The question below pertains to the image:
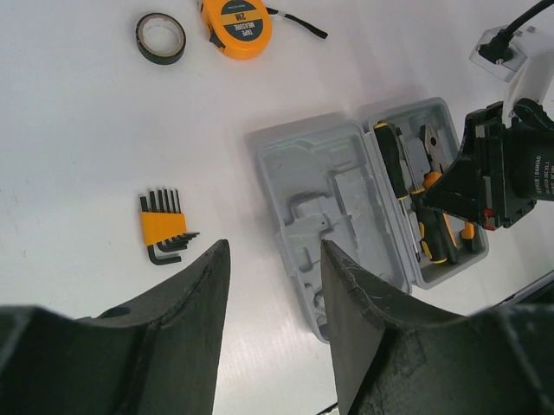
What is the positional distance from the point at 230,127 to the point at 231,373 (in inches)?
8.98

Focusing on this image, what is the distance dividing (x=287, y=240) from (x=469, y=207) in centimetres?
17.1

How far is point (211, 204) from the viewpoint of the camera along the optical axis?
0.310 metres

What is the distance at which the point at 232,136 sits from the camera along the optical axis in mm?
322

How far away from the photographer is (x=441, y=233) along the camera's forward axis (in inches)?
14.76

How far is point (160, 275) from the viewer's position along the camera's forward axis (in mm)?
290

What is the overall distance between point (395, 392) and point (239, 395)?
0.937ft

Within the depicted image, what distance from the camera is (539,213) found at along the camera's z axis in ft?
1.564

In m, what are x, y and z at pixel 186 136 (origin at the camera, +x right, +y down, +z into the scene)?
(-0.085, -0.066, 0.306)

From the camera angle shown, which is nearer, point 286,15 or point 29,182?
point 29,182

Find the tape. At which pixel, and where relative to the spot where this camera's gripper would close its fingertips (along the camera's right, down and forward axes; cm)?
(162, 57), offset (-10.1, -15.1, 14.4)

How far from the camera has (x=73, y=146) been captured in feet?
0.893

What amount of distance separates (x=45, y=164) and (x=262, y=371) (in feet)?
0.849

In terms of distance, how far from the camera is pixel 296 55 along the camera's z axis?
353 millimetres

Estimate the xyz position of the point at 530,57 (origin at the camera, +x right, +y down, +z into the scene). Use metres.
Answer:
(0.189, -0.114, 0.251)

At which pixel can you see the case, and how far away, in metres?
[320,216], 0.334 metres

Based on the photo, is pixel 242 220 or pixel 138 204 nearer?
pixel 138 204

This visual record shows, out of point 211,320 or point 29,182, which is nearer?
point 211,320

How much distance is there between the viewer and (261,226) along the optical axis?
0.326 meters

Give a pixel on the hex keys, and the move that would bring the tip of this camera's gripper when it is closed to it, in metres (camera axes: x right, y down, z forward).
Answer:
(160, 229), offset (-0.099, 0.000, 0.137)

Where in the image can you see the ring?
(160, 38)
